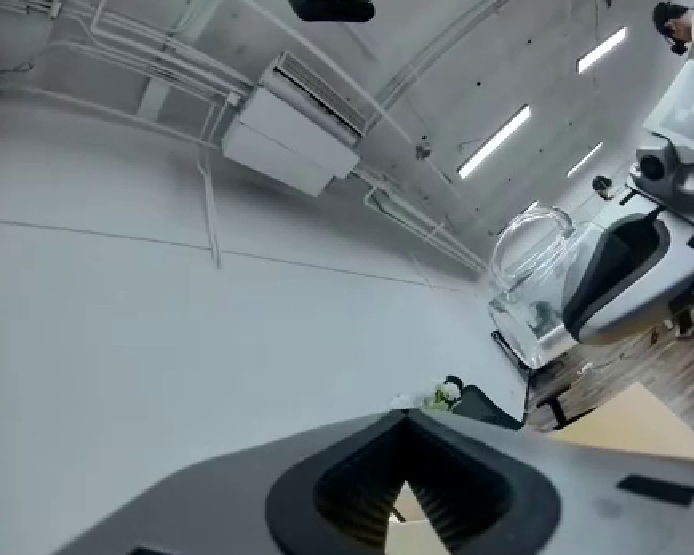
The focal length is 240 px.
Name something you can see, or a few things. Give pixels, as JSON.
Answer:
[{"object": "cup", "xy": [528, 263]}]

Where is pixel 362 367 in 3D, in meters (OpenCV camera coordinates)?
(0.077, 0.510, 1.318)

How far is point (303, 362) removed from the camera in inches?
44.36

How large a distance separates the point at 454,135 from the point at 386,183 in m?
1.48

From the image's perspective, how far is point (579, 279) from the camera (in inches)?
4.72

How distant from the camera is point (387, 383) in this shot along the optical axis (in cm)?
132.9

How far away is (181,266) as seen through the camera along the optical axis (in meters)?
1.07

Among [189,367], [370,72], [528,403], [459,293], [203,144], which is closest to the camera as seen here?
[189,367]

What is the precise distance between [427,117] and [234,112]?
214.1 cm

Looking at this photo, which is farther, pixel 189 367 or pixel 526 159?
pixel 526 159

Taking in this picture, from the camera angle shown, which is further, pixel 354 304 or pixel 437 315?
pixel 437 315

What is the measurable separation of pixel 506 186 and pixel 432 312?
3.79 metres

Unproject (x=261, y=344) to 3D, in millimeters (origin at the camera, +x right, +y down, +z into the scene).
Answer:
(-391, 297, 1064)

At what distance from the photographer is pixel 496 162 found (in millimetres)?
3556

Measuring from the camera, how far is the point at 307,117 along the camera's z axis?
1592mm

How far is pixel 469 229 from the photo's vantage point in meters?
4.70

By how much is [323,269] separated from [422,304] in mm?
1161

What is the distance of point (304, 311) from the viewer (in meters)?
1.37
